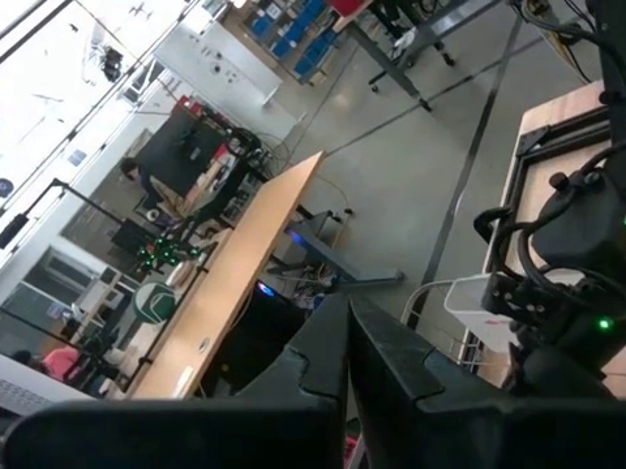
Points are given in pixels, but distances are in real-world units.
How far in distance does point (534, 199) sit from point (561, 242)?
1.664 feet

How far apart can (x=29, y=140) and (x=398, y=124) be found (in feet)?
11.095

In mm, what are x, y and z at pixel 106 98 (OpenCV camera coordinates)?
(-2092, -1376, 4236)

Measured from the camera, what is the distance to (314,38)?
17.619 feet

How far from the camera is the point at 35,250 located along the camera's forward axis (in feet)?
11.933

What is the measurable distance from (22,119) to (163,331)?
286.1 cm

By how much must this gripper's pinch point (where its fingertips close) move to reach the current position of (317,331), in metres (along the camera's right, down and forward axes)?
(-0.008, -0.002, -0.029)

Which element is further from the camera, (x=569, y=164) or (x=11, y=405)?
(x=11, y=405)

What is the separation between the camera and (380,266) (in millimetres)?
2588

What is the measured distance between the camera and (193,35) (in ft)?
15.885

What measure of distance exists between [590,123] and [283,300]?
2.275m

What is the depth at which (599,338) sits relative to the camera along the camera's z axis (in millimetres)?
330

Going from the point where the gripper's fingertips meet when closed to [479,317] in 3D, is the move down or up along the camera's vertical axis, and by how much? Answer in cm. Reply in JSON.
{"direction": "down", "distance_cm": 8.1}

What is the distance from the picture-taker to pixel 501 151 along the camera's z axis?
232.7cm

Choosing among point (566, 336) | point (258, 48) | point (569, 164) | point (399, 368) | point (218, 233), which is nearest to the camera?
point (399, 368)

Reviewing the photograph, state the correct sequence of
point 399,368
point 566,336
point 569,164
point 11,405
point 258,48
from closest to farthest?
point 399,368, point 566,336, point 569,164, point 11,405, point 258,48

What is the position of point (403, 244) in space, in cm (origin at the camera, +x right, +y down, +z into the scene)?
(54.0, 5.9, 253.3)

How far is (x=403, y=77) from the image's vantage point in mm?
3285

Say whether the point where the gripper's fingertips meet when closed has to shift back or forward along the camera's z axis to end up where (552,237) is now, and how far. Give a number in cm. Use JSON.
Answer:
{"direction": "forward", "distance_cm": 20.9}

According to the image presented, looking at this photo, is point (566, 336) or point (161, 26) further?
point (161, 26)

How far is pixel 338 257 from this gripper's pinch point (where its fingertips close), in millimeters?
2457

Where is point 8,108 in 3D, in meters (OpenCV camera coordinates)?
(-2.774, -1.145, 3.788)

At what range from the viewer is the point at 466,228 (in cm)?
218.3

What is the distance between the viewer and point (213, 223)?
3.069m

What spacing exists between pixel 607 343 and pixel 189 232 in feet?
9.243

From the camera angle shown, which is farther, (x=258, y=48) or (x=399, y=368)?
(x=258, y=48)

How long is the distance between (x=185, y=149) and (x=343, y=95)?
2.921 m
